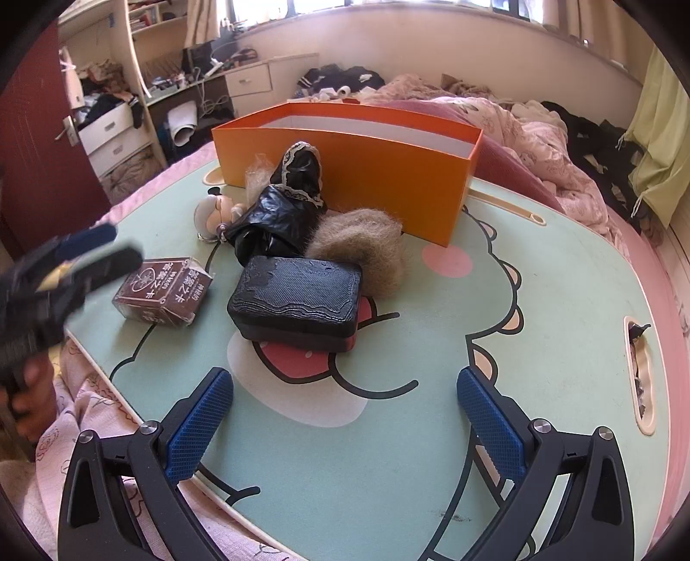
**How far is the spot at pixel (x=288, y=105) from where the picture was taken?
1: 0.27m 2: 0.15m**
1

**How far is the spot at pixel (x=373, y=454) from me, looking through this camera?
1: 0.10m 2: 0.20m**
1

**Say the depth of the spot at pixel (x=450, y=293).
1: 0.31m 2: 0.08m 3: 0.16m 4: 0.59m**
3

